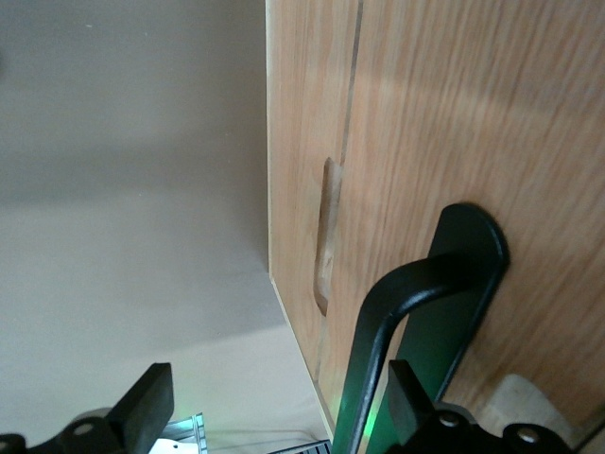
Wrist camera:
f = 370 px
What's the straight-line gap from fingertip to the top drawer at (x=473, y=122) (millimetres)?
119 mm
